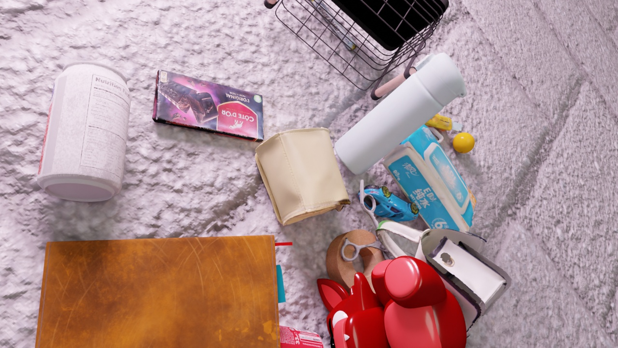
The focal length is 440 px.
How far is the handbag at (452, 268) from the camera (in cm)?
58.0
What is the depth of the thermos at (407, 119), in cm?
64.6
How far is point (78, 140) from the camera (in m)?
0.435
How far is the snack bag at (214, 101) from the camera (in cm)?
59.9
